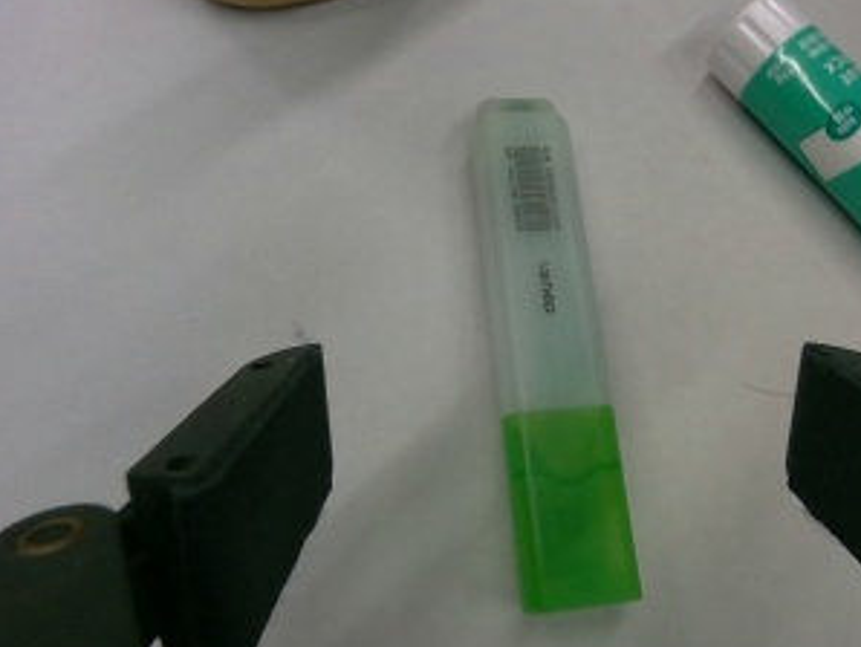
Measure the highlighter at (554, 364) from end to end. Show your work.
Actual size ≈ 11.9 cm
Edges: (524, 99), (582, 604)
Size in pixels = √((582 - 524)² + (604 - 99)²) = 508 px
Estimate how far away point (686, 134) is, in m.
0.177
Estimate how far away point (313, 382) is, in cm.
9.2
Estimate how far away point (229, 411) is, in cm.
7.6
